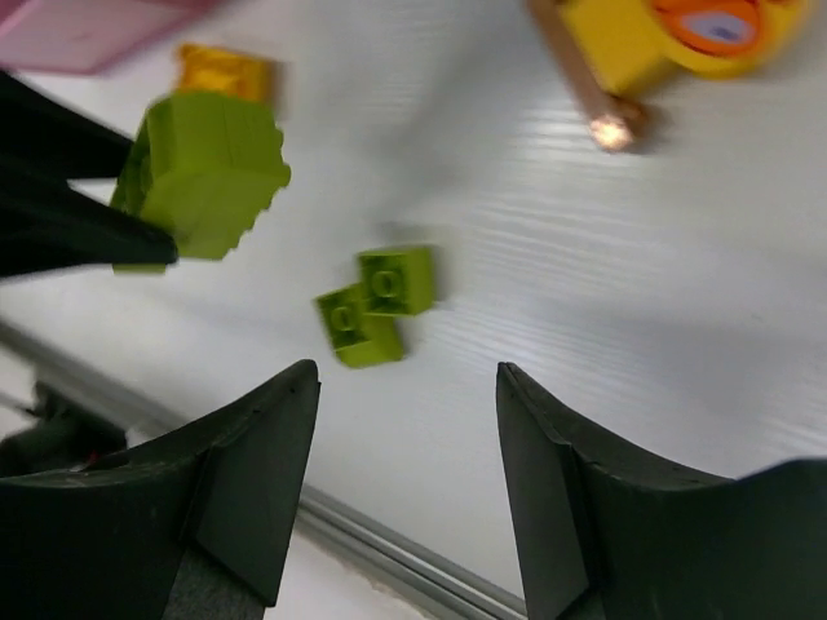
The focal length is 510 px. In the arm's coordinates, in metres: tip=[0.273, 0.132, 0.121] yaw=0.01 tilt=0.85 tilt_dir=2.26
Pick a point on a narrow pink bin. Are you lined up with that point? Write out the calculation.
Narrow pink bin: at (47, 35)
Where the gripper would land, going straight down: (541, 305)
Offset right in the picture: about -0.284 m
Offset up in the picture: about 0.137 m
Picture right, in the arm's axes = (cos(yaw), sin(yaw)) = (cos(0.01), sin(0.01)) = (1.000, 0.010)
Picture up, in the arm's axes = (-sin(yaw), cos(yaw)) = (-0.010, 1.000)
Move = offset right * picture right + offset up * picture up = -0.284 * (1.000, 0.010) + 0.137 * (-0.010, 1.000) = (-0.285, 0.134) m
Goal = tip + move = (0.273, 0.132) + (-0.285, 0.134) = (-0.012, 0.266) m
Distance to move = sqrt((-0.285)^2 + 0.134^2) = 0.315 m
Lined up (within 0.02 m)? 0.315 >= 0.02, so no
